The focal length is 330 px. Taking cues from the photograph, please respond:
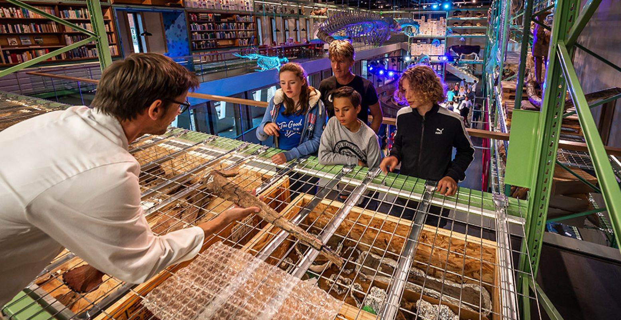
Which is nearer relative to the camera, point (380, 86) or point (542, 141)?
point (542, 141)

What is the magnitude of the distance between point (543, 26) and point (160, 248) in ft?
10.4

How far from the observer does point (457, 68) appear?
16031 mm

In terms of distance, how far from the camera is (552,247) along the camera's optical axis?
183 centimetres

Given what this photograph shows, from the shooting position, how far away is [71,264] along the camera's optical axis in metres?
1.21

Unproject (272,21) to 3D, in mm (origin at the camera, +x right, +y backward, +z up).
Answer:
(-2101, -18469, 7686)

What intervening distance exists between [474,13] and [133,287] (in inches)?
678

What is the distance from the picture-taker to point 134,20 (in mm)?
11398

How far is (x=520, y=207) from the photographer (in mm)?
1371

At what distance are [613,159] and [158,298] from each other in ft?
11.3

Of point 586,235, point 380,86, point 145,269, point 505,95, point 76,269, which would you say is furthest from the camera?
point 380,86

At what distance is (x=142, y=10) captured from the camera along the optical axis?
33.8 feet

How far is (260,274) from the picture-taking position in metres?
1.02

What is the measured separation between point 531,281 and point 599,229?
2967 millimetres

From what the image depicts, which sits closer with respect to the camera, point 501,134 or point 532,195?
point 532,195

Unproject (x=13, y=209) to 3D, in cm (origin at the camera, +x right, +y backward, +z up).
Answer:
(-67, -75, -11)

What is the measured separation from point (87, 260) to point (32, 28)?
10.5 m

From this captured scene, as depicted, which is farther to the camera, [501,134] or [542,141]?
[501,134]

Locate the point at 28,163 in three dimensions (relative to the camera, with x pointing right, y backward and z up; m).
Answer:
(-0.63, -0.75, -0.01)

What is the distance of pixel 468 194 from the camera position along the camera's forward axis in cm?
150

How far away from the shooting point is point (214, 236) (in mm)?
1196

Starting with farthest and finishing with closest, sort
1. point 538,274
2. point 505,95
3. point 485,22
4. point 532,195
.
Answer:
point 485,22, point 505,95, point 538,274, point 532,195

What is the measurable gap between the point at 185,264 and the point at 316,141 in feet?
3.42
